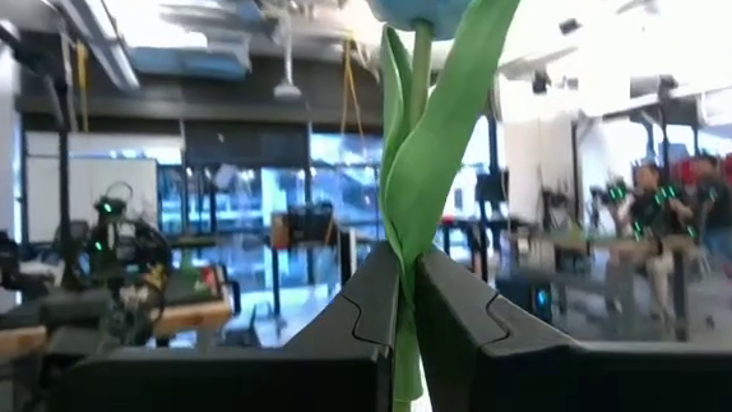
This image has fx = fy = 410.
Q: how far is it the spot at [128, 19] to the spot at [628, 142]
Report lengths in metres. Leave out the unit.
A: 4.28
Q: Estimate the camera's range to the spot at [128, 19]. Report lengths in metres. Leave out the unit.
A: 2.96
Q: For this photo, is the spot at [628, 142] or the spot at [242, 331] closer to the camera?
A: spot at [242, 331]
